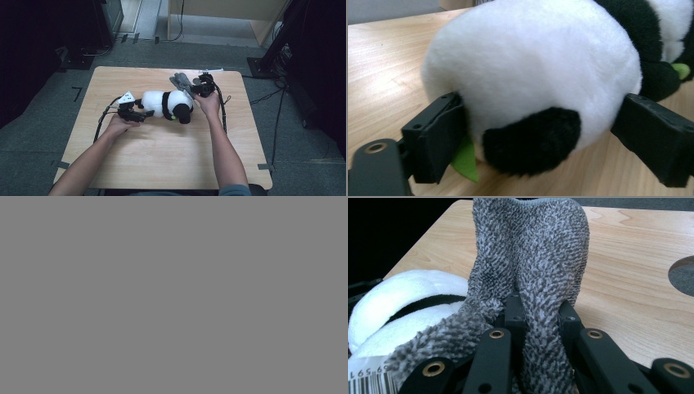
Prompt: The spot at [614, 260]: more than 10cm from the lens or not? (yes/no)
Response: yes

Prompt: Report the depth value at the sock at pixel [531, 247]. Give it in cm. Digits only.
Response: 9.0

Prompt: From the spot at [496, 209], how far is the spot at [614, 260] in cm? Digits only.
Response: 17.6

Prompt: Where along the depth axis is the spot at [406, 351], counting from the camera in cm? Digits only.
Response: 7.2

Prompt: farther from camera: the spot at [622, 324] than the spot at [520, 242]? (yes/no)
Response: yes

Prompt: What is the distance between the camera and the spot at [425, 344] in cm? Digits only.
Response: 7.5

Prompt: How far is the spot at [538, 212] from me, looking through this camera in cm? Digits only.
Response: 9.2

Prompt: Estimate depth: the spot at [496, 209]. Give it in cm. Digits only.
Response: 9.2

